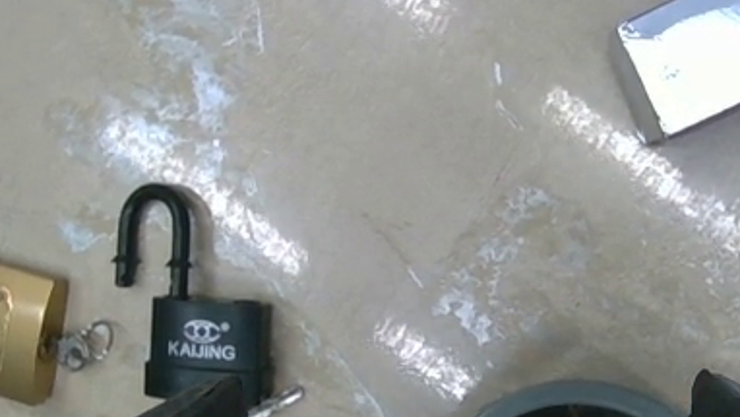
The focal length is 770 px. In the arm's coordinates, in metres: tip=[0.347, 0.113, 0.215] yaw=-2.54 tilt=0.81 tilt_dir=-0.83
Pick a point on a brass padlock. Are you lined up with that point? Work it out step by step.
Brass padlock: at (8, 340)
Spot straight below the gripper: (535, 304)
Gap right in the image ~ -0.259 m
Gap up in the image ~ -0.021 m
Image right, in the arm's axes = (cos(yaw), sin(yaw)) = (cos(-2.54), sin(-2.54)) = (-0.824, -0.566)
Image up, in the arm's axes = (-sin(yaw), cos(yaw)) = (0.566, -0.824)
Move = gap right * image right + gap up * image up = -0.259 * (-0.824, -0.566) + (-0.021) * (0.566, -0.824) = (0.202, 0.164) m
Target = tip + move = (0.347, 0.113) + (0.202, 0.164) = (0.549, 0.277) m
Length of the move = sqrt(0.202**2 + 0.164**2) = 0.260 m
Lined up (within 0.02 m)? 0.260 >= 0.02, so no
